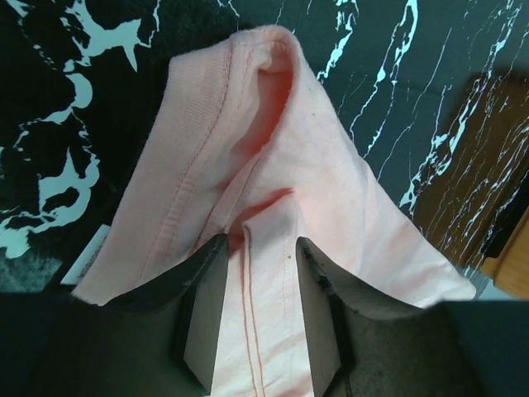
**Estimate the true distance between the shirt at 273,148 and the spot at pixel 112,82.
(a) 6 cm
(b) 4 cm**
a

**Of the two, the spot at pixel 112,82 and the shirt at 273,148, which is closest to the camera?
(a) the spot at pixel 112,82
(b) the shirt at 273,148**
a

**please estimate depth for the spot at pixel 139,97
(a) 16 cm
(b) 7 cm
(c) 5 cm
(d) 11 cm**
d

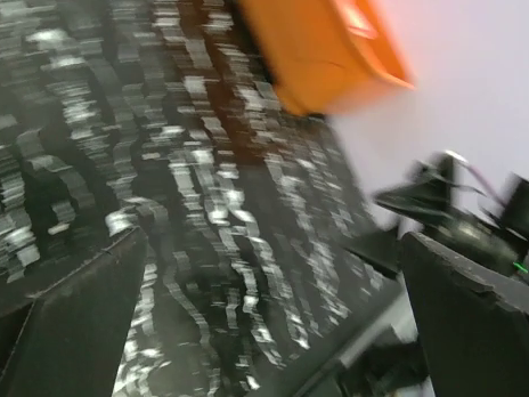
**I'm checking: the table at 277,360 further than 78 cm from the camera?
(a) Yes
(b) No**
b

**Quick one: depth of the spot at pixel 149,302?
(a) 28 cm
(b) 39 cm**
b

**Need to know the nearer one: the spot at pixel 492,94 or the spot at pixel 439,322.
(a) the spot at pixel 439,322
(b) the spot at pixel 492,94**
a

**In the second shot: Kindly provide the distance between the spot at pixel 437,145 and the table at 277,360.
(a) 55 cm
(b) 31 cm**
a

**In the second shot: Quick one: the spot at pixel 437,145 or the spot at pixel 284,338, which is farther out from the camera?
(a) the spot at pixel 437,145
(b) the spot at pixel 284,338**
a

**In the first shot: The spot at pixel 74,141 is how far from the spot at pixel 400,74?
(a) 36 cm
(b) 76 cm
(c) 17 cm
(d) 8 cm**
c

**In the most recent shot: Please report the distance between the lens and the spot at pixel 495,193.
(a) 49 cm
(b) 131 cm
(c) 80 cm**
c

